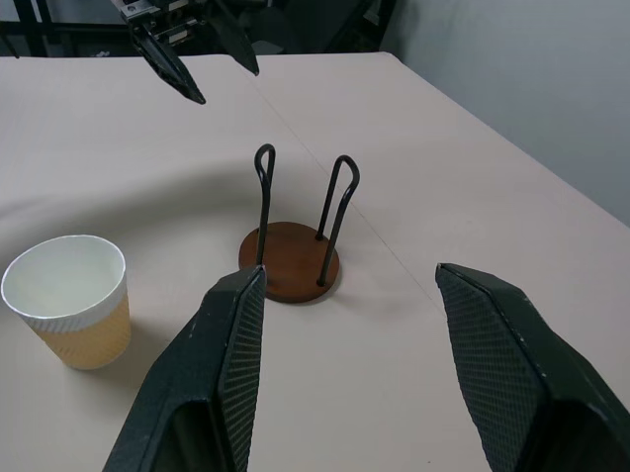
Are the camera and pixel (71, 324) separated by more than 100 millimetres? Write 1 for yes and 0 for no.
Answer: 1
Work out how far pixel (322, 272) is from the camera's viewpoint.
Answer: 366 millimetres
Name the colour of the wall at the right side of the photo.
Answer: The wall is grey.
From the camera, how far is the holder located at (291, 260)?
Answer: 388 millimetres
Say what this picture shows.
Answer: A gripper's two dark fingers reach over a pale table holding a paper cup and a round brown base with upright black wire loops, with another robot gripper at the top.
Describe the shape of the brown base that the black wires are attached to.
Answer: The brown base is a round, flat disc.
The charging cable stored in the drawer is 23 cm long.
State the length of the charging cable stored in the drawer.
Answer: The charging cable is 23 cm long.
